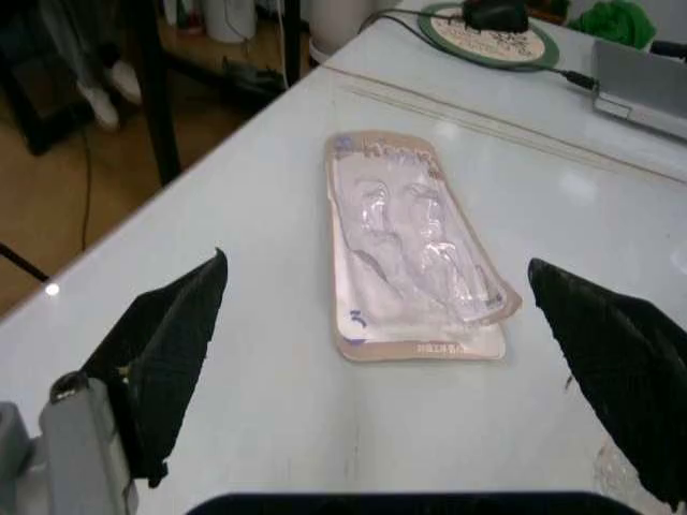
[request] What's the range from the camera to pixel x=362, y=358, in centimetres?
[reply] 20.2 centimetres.
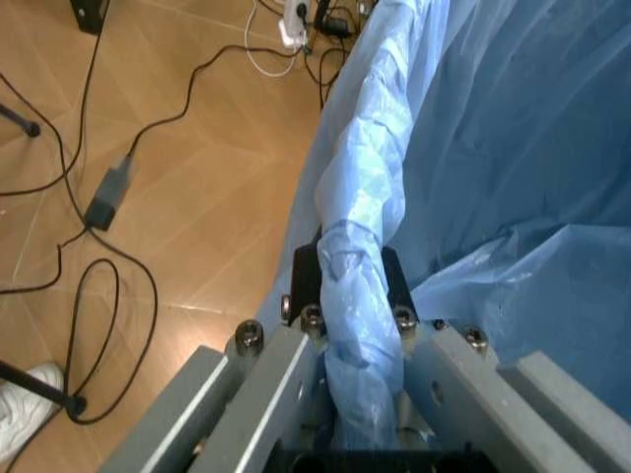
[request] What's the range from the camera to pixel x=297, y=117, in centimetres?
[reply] 108.8 centimetres.
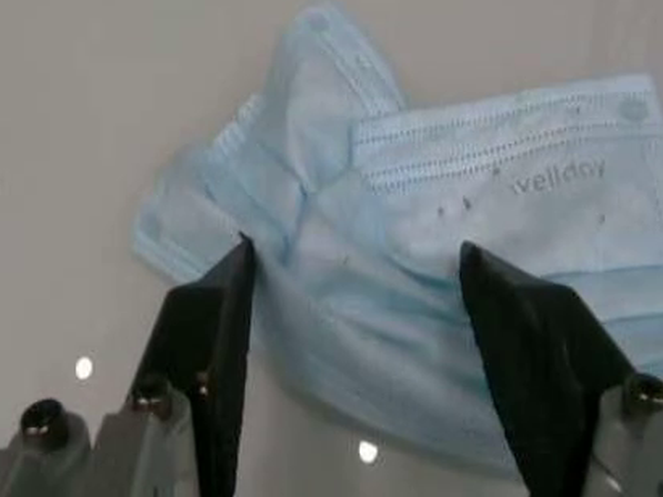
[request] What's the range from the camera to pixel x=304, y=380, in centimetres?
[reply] 13.0 centimetres.
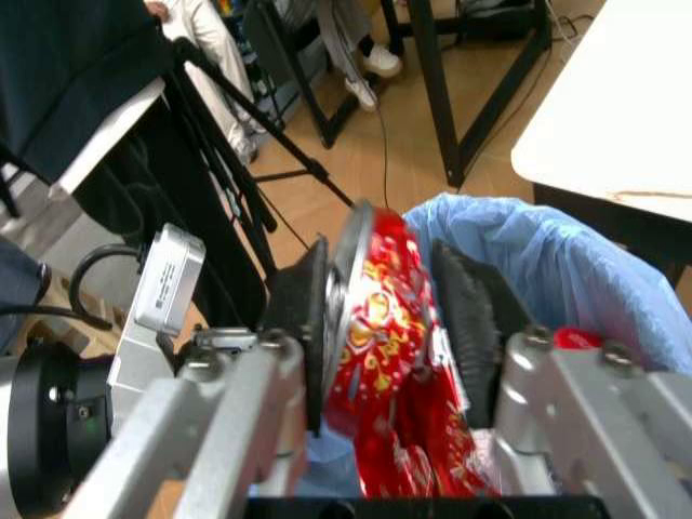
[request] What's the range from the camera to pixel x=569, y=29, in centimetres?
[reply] 162.0 centimetres.
